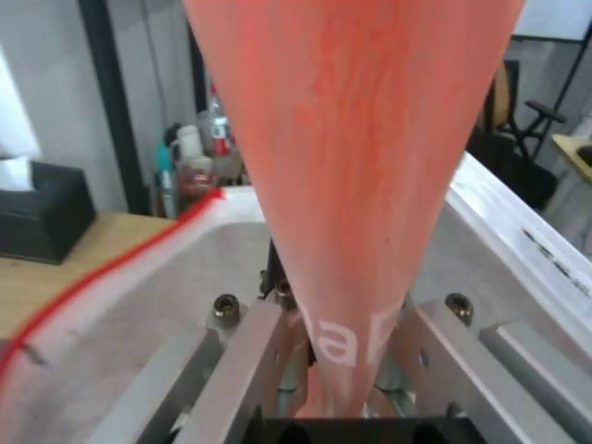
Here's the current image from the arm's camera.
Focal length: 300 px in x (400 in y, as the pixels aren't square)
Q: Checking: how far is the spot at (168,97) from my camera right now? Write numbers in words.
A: Ninety-six centimetres.
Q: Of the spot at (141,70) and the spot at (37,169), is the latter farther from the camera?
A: Nope.
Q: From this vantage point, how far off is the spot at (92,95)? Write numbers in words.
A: Seventy-four centimetres.
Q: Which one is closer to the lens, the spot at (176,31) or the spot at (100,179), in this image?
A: The spot at (100,179).
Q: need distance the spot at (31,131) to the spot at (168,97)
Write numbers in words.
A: Forty-one centimetres.
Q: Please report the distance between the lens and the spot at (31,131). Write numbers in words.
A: Sixty-one centimetres.
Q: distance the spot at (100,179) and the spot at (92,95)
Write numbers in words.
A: Sixteen centimetres.
